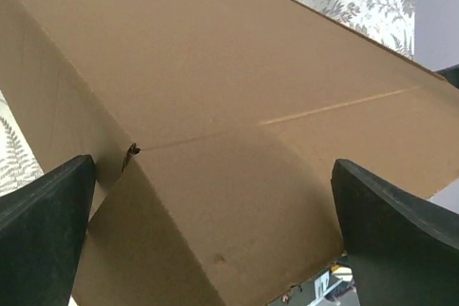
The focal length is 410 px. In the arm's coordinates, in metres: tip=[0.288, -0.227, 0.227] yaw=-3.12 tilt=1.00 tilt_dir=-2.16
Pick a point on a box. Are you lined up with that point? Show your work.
Box: at (199, 83)
Going straight down, the gripper lands at: (216, 162)
Gap right in the image ≈ 0.020 m (as if seen from straight overhead; perspective puts the point's pixel left of the landing spot)
Gap up in the image ≈ 0.028 m
Image right, in the arm's axes = (cos(yaw), sin(yaw)) = (cos(-3.12), sin(-3.12)) = (-1.000, -0.022)
Image up, in the arm's axes = (-sin(yaw), cos(yaw)) = (0.022, -1.000)
Move = gap right * image right + gap up * image up = 0.020 * (-1.000, -0.022) + 0.028 * (0.022, -1.000) = (-0.019, -0.028) m
New position = tip + move = (0.288, -0.227) + (-0.019, -0.028) = (0.269, -0.255) m
Length of the move = sqrt((-0.019)^2 + (-0.028)^2) = 0.034 m
Lined up (within 0.02 m)? 0.034 >= 0.02, so no
